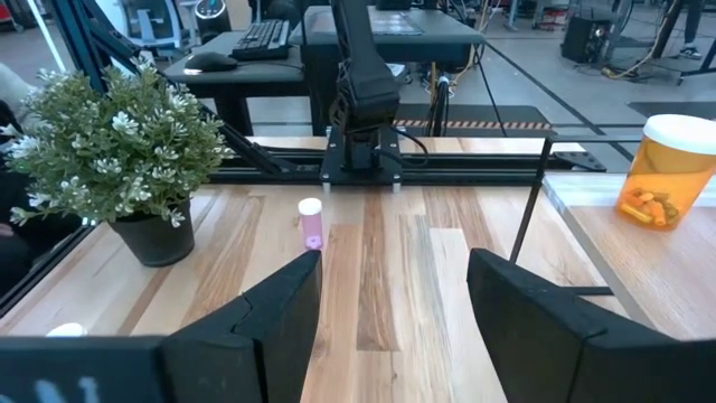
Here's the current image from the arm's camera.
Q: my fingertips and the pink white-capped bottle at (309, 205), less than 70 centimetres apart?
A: Yes.
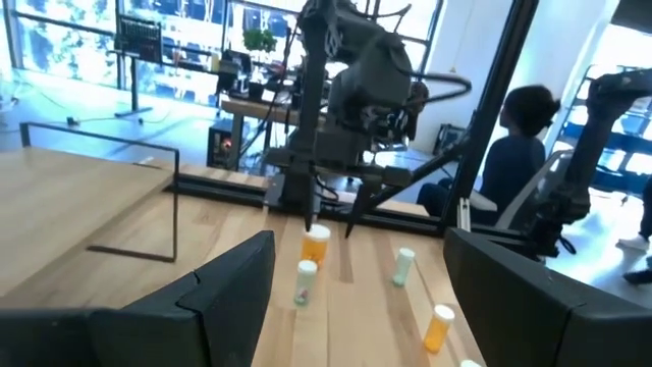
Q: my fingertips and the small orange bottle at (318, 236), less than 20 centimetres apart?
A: No.
